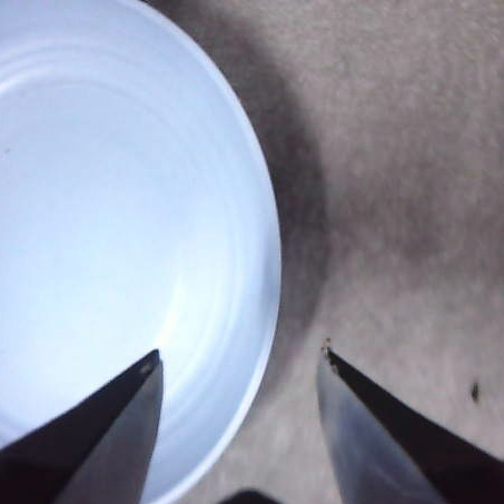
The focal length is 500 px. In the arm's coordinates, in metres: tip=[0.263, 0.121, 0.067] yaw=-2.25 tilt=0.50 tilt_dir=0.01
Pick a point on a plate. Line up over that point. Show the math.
Plate: at (45, 221)
Where the gripper would land: (296, 351)
Offset right in the image ~ -0.105 m
Offset up in the image ~ 0.047 m
Image right, in the arm's axes = (cos(yaw), sin(yaw)) = (cos(-2.25), sin(-2.25)) = (-0.628, -0.778)
Image up, in the arm's axes = (-sin(yaw), cos(yaw)) = (0.778, -0.628)
Move = offset right * image right + offset up * image up = -0.105 * (-0.628, -0.778) + 0.047 * (0.778, -0.628) = (0.103, 0.052) m
New position = tip + move = (0.263, 0.121) + (0.103, 0.052) = (0.366, 0.173) m
Distance to move = sqrt(0.103**2 + 0.052**2) = 0.115 m
Lined up already (within 0.02 m)? 0.115 >= 0.02, so no
